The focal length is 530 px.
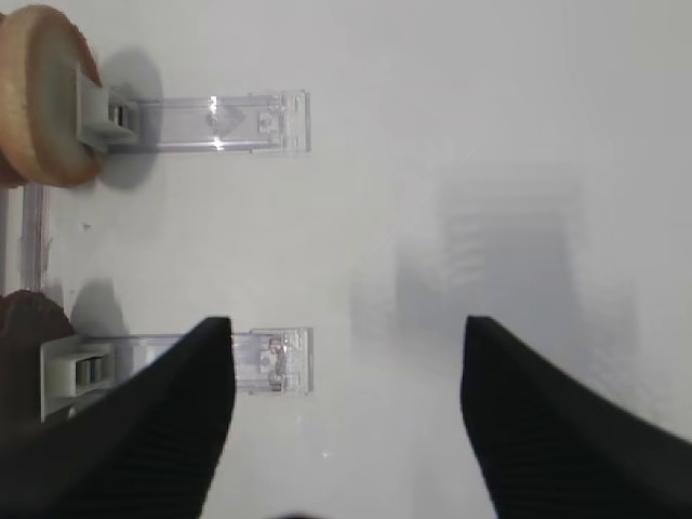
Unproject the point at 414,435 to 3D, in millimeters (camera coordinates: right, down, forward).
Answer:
(39, 114, 315)

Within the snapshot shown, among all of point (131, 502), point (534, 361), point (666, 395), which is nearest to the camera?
point (131, 502)

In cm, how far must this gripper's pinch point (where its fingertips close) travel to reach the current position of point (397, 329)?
20.0

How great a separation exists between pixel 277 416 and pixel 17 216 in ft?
0.661

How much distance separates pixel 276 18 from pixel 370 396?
23.9 centimetres

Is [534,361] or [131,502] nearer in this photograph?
[131,502]

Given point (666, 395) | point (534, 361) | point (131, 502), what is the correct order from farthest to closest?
point (666, 395), point (534, 361), point (131, 502)

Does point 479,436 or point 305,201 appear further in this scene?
point 305,201

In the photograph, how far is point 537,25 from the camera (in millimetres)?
326

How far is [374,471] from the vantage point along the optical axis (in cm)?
31.4

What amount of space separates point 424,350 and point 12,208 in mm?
268

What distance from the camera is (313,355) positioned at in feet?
1.045

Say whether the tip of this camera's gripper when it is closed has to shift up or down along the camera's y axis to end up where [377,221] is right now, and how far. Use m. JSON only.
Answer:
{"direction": "up", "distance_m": 0.038}

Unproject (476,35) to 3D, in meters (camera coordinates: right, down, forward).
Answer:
(0.078, -0.128, 0.327)

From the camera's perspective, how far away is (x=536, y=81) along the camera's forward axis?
1.062 feet

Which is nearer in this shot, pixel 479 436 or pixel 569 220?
pixel 479 436

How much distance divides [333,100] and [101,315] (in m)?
0.193

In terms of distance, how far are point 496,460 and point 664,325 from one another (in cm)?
26.5

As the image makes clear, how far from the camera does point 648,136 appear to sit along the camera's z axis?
31.9 cm

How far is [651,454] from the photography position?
66 mm

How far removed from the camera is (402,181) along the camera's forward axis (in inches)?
12.71

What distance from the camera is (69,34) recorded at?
280 mm

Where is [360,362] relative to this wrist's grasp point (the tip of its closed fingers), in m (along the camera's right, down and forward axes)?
(0.007, 0.047, 0.195)

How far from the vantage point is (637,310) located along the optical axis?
314 millimetres

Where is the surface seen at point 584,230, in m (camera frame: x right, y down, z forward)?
(0.141, -0.007, 0.318)

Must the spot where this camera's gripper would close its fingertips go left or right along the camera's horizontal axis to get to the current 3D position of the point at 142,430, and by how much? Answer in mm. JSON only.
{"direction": "left", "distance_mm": 28}

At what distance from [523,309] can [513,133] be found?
0.107 m
